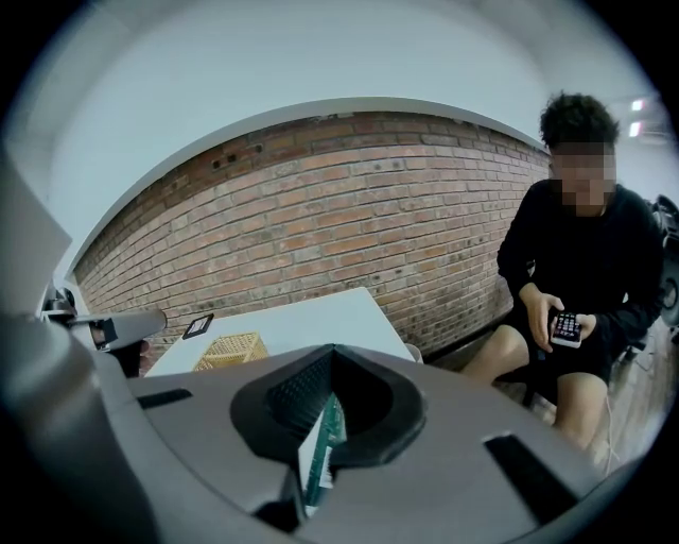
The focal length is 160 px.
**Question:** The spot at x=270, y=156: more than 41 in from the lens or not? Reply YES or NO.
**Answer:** NO

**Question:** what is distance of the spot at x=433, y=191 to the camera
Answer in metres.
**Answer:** about 0.629 m

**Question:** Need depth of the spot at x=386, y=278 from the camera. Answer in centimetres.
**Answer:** about 71.5 cm

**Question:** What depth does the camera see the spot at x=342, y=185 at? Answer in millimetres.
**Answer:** about 586 mm

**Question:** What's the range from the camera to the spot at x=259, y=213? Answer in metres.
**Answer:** about 0.578 m

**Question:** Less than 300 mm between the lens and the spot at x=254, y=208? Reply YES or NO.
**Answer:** NO

